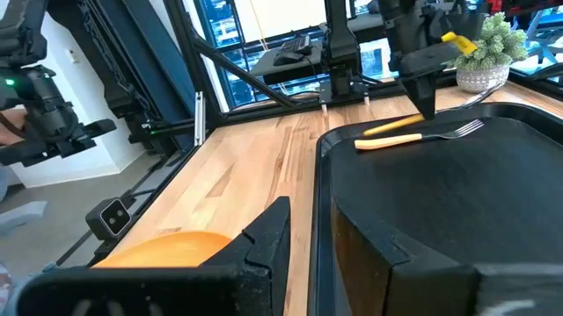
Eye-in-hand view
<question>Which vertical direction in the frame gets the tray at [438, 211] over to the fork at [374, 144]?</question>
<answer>up</answer>
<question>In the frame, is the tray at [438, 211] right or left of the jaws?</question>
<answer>right</answer>
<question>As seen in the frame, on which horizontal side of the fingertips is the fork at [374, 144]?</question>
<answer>right</answer>
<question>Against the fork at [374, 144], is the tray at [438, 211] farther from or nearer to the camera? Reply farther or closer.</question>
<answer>closer</answer>
